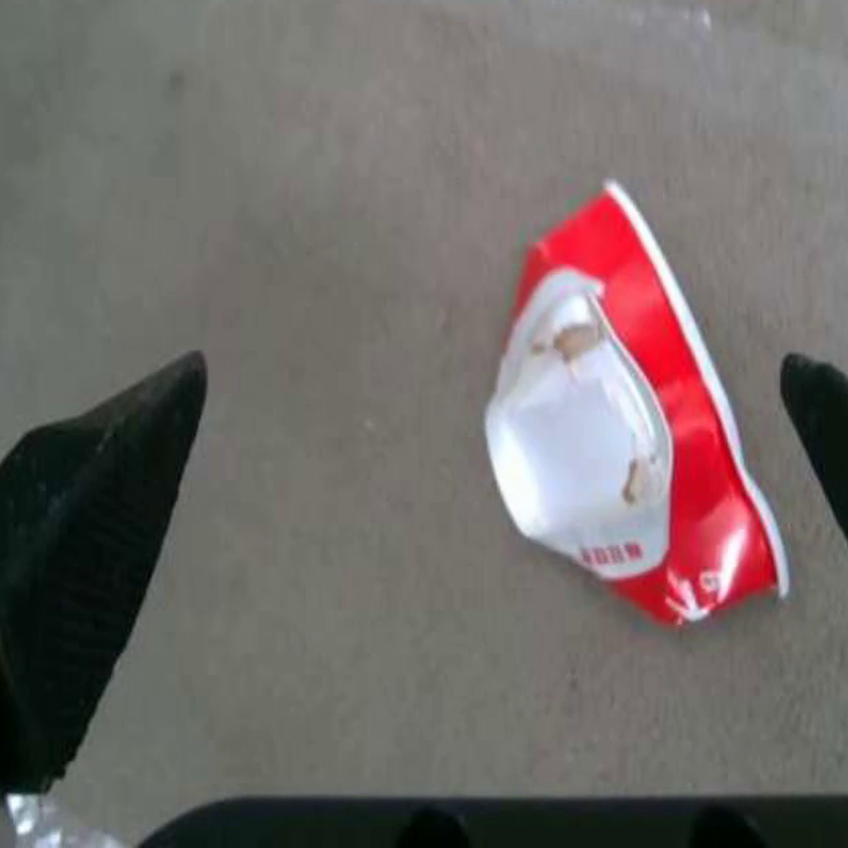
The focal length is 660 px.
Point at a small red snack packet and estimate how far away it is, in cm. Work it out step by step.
Pixel: (586, 457)
Endpoints: (494, 468), (718, 380)
Span in the image = √((718 - 494)² + (468 - 380)²) = 241 px
Physical span ≈ 12.4 cm
Distance from the camera = focal length × physical span / span in the image = 660 × 12.4 / 241 = 34.0 cm
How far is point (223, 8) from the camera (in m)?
0.49
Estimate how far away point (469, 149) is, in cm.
43.2
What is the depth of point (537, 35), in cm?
45.7
